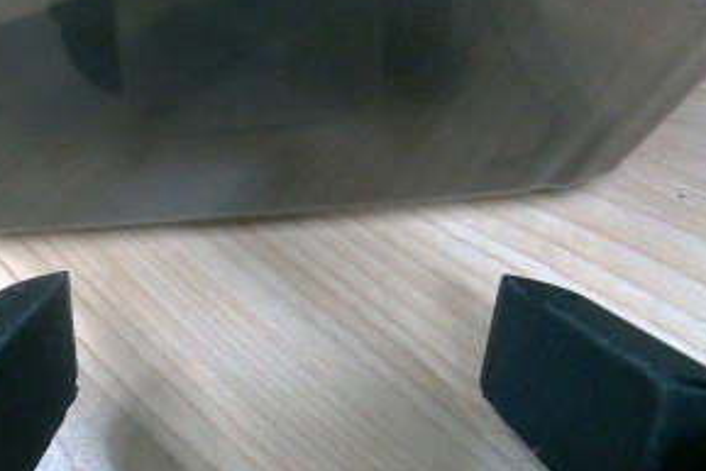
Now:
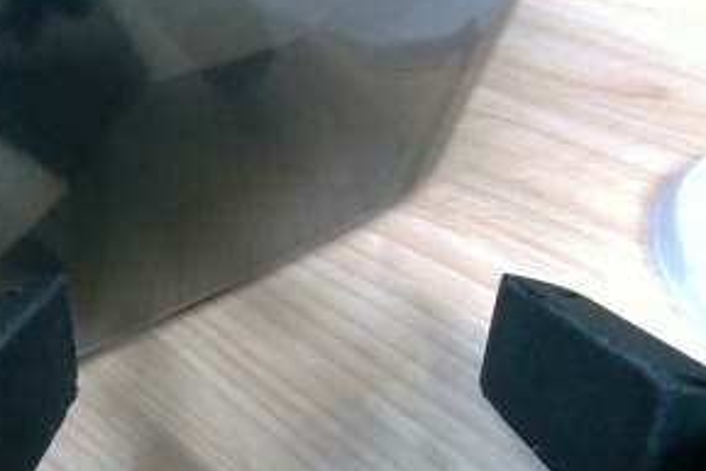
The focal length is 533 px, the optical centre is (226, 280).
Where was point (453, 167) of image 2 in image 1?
[680, 156]
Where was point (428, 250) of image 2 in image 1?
[661, 255]
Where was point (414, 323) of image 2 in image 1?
hidden
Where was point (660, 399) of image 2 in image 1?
on the gripper
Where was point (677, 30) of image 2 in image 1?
out of view
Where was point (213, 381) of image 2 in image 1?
[405, 392]
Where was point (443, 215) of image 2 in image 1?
[677, 215]
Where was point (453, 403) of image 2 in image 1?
out of view
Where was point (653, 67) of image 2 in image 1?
out of view
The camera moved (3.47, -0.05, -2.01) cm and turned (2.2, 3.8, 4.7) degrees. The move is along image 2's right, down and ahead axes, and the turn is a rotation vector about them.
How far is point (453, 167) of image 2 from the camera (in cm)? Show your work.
In image 1: (680, 156)
Lens distortion: small
With the camera's turn undone = (680, 156) rotated by (-2.2, -3.8, -4.7) degrees = (609, 150)
Shift in x = 609 - 453 = 156 px
Pixels from centre = 609 - 226 = 383 px
Depth = (focal length · move right - pixels from centre · move ahead) / shift = (533 · 3.47 - 383 · (-2.01)) / 156 = (1849.51 - (-769.83)) / 156 = 2619.34 / 156 = 16.8 cm
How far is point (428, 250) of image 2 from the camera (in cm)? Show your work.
In image 1: (661, 255)
Lens distortion: small
With the camera's turn undone = (661, 255) rotated by (-2.2, -3.8, -4.7) degrees = (602, 244)
Shift in x = 602 - 428 = 174 px
Pixels from centre = 602 - 226 = 376 px
Depth = (focal length · move right - pixels from centre · move ahead) / shift = (533 · 3.47 - 376 · (-2.01)) / 174 = (1849.51 - (-755.76)) / 174 = 2605.27 / 174 = 15.0 cm
